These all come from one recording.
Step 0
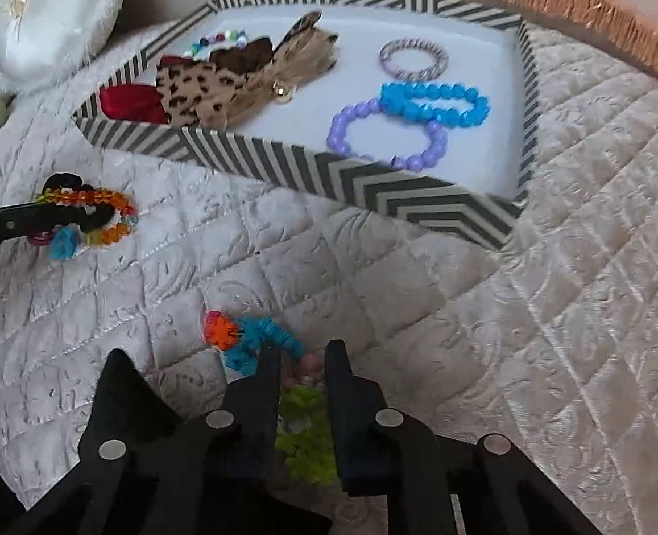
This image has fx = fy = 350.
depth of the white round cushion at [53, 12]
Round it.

29 cm

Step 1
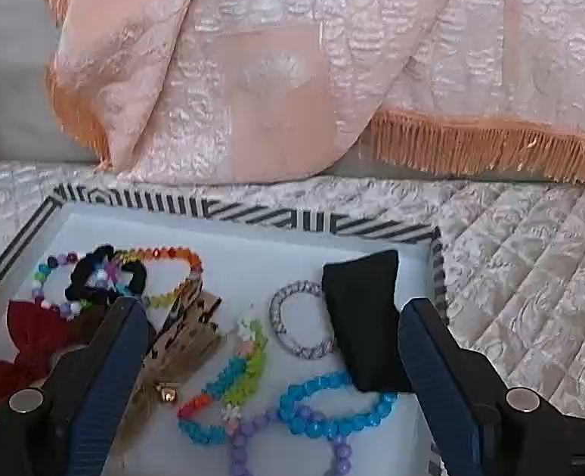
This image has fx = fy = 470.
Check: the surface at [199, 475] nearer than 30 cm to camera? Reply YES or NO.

YES

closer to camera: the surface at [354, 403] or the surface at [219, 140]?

the surface at [354, 403]

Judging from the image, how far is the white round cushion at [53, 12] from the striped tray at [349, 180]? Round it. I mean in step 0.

54 cm

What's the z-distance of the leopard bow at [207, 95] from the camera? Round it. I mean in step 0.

20 cm

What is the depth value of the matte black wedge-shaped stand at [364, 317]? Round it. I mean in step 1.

29 cm

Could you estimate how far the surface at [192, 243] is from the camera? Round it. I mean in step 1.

38 cm

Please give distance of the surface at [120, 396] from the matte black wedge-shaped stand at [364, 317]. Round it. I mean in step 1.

21 cm

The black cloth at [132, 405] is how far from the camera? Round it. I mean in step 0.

10 cm

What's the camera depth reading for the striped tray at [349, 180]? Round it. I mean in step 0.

16 cm

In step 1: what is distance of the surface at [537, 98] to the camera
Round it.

35 cm

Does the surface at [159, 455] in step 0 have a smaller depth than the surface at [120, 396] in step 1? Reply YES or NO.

YES

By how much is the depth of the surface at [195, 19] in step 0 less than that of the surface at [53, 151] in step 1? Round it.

22 cm

